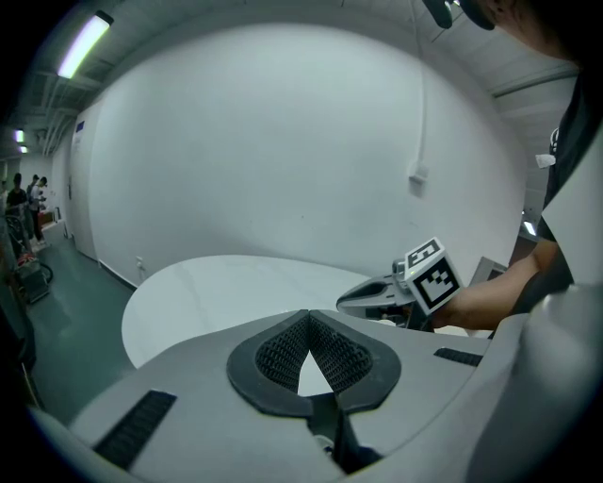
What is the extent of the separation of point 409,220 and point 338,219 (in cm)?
39.7

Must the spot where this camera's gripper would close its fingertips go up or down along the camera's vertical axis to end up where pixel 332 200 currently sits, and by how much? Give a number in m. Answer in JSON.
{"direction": "up", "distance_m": 0.243}

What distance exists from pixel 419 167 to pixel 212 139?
1033 mm

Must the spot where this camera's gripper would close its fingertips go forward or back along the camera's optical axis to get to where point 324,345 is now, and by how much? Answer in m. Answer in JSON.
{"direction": "back", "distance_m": 0.027}

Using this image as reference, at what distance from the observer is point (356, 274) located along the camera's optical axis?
27.29 inches

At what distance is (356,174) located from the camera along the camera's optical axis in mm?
599

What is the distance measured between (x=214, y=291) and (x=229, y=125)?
0.726 metres

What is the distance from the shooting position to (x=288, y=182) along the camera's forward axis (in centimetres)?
61.0

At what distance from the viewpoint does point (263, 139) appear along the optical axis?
549mm

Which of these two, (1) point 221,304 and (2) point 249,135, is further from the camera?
(2) point 249,135

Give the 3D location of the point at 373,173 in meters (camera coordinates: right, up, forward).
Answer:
(0.320, 0.322, 0.594)

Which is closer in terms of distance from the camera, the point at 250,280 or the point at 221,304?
the point at 221,304

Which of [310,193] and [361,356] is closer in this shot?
[361,356]

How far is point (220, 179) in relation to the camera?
599mm

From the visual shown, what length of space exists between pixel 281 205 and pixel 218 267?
37.9 centimetres

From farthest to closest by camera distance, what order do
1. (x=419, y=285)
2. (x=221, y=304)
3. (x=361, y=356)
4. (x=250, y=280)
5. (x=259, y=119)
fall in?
(x=259, y=119)
(x=250, y=280)
(x=221, y=304)
(x=419, y=285)
(x=361, y=356)

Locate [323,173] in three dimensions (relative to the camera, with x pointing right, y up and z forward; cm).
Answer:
(8.1, 30.7, 59.8)

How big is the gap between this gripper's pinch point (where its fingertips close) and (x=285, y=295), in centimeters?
36.5

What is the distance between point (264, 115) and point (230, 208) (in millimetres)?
474

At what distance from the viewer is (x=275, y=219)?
659 mm

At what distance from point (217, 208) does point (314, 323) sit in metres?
0.740

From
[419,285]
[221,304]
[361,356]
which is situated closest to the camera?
[361,356]

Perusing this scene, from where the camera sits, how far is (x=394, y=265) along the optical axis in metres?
0.220

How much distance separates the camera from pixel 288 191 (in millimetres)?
622

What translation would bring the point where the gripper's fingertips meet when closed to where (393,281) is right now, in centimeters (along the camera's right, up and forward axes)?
(14.5, -1.6, 11.0)

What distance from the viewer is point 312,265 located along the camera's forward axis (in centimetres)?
68.8

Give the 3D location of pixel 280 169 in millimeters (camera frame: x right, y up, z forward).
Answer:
(-113, 324, 592)
